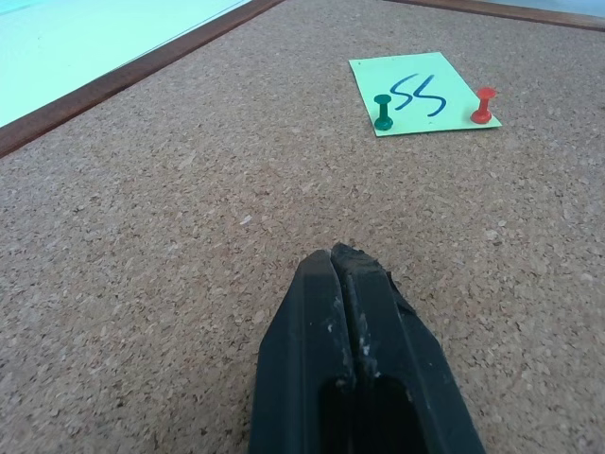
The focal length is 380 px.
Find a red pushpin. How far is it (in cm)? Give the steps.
Pixel: (484, 104)
Edges: (480, 123), (487, 87)
Size in pixels = sqrt((487 - 480)^2 + (123 - 87)^2) = 37 px
Actual size ≈ 1.4 cm
Depth = focal length * actual size / size in pixels = 380 * 1.4 / 37 = 14.4 cm
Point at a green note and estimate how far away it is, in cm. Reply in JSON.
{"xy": [423, 92], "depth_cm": 17.6}
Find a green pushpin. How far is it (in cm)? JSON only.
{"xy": [383, 110], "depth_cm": 15.4}
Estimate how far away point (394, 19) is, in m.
0.242
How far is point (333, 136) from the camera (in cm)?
15.3
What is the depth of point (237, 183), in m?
0.135
